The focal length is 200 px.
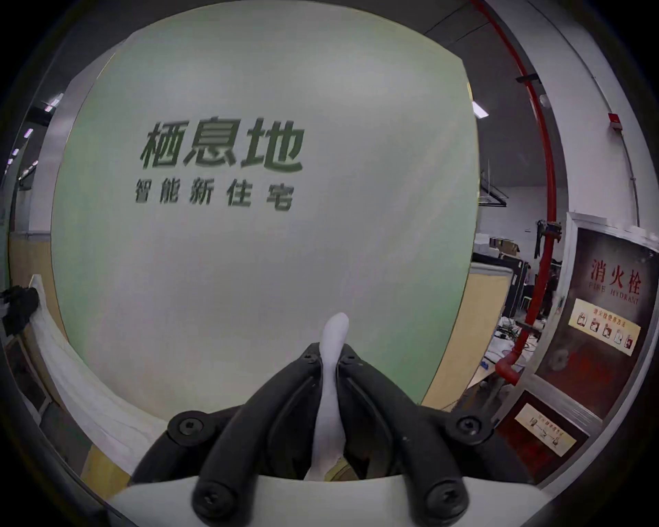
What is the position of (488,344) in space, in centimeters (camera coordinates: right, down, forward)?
(68.5, 35.0, 61.1)

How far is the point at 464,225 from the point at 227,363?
583mm

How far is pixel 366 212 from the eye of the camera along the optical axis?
0.321 meters

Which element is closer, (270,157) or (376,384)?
(376,384)

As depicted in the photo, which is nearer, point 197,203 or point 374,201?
point 197,203

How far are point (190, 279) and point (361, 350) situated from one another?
1.138ft

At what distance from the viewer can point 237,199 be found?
10.70 inches

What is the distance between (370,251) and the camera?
0.334 m

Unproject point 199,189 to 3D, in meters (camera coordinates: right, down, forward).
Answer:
(-0.207, -0.118, 0.253)

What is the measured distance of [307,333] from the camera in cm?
33.6

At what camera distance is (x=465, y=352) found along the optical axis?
543 mm

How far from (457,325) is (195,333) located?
0.655m

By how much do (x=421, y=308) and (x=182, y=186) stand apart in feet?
1.680

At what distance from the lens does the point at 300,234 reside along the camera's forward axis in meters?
0.304

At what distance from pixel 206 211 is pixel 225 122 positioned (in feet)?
0.515

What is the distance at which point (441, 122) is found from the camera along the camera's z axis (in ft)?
1.043

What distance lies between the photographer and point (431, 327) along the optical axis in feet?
1.317

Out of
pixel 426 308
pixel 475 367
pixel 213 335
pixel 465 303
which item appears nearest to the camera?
pixel 213 335

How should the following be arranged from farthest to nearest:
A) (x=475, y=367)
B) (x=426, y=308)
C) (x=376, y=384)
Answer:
(x=475, y=367) > (x=426, y=308) > (x=376, y=384)

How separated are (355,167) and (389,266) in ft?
0.610

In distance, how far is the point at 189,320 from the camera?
0.925 ft

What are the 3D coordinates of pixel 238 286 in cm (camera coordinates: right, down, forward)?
(-14.8, 3.7, 29.5)
